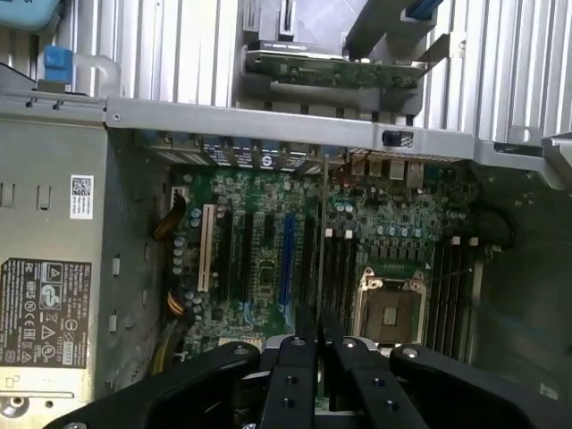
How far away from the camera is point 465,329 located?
0.389 metres

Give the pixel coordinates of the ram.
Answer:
[320,250]

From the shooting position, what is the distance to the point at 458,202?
38.1 cm

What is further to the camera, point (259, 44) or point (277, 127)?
point (259, 44)

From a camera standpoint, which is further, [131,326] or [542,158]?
[131,326]

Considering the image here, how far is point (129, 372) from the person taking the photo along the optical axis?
0.277m

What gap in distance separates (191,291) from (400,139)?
0.250m

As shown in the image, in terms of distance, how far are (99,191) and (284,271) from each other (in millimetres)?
202

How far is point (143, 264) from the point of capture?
0.966 feet

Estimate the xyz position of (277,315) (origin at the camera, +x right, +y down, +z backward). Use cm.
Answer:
(-0.8, 10.2, -36.9)

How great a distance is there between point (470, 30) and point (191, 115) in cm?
36.1

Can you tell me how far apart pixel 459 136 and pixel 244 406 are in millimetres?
201

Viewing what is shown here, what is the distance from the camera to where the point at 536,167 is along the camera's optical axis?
0.243 meters

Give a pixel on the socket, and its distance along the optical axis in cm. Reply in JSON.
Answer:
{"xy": [391, 309], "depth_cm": 38.0}

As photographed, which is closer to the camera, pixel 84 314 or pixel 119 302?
pixel 84 314

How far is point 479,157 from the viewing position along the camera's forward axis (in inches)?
9.29

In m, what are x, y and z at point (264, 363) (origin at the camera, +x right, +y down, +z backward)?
(-0.006, 0.044, -0.106)

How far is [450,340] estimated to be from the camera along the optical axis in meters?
0.388

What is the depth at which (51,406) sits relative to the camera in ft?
0.694
